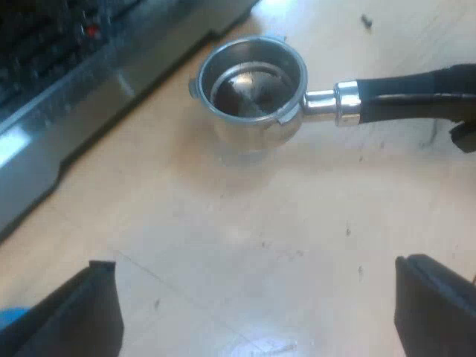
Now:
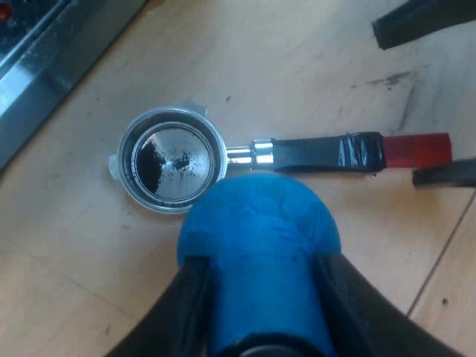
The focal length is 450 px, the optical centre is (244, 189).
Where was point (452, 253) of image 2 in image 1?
out of view
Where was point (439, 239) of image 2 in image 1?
out of view
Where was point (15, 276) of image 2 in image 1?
[74, 251]
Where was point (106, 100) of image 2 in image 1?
[165, 114]
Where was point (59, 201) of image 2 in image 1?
[119, 190]
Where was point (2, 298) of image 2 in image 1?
[60, 270]
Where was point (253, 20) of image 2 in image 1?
hidden
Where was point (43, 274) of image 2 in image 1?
[100, 250]
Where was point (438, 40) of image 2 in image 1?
hidden
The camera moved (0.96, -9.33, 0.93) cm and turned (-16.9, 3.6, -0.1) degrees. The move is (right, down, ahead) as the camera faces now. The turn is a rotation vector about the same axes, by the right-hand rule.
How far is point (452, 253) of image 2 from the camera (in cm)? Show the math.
Match in image 1: out of view, so can't triangulate
Estimated depth ≈ 31.0 cm
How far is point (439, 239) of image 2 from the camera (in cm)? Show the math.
Match in image 1: out of view, so can't triangulate
Estimated depth ≈ 31.0 cm
